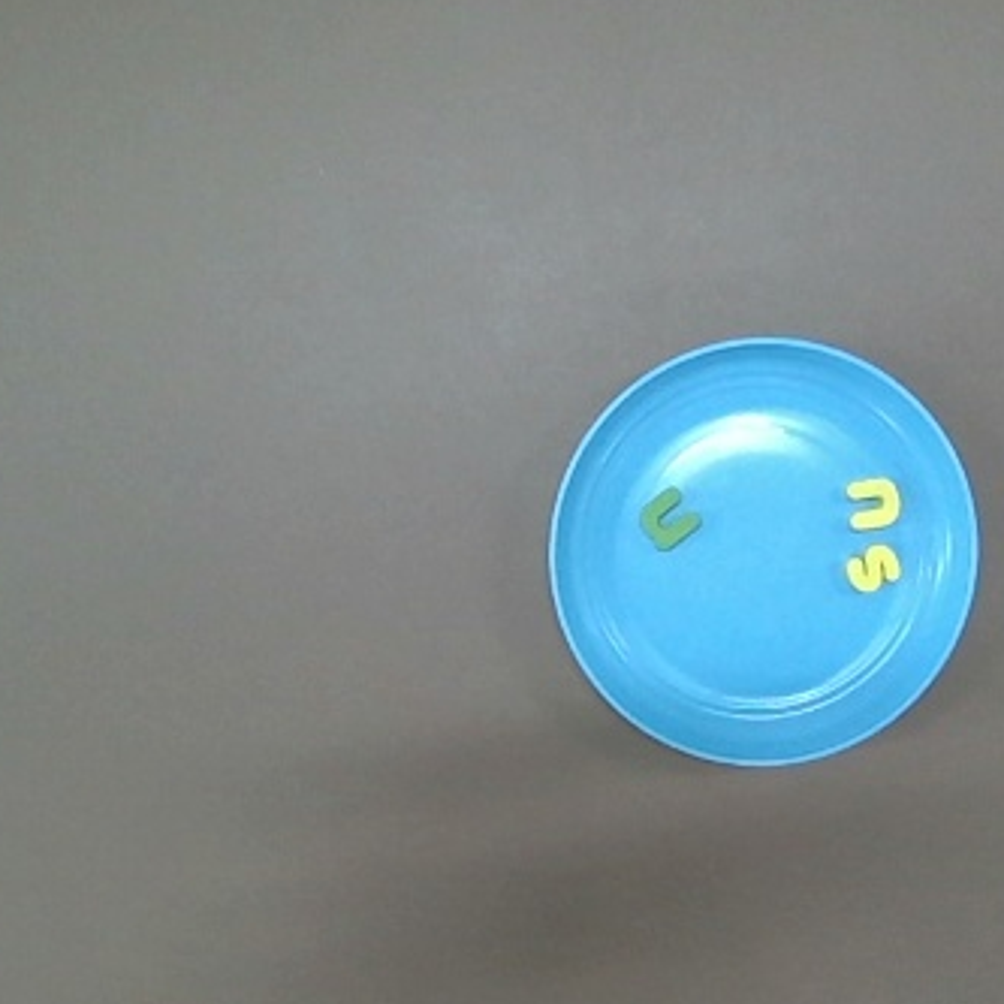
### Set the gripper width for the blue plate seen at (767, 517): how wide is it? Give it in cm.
19.7 centimetres

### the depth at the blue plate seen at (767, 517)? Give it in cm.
55.4 centimetres

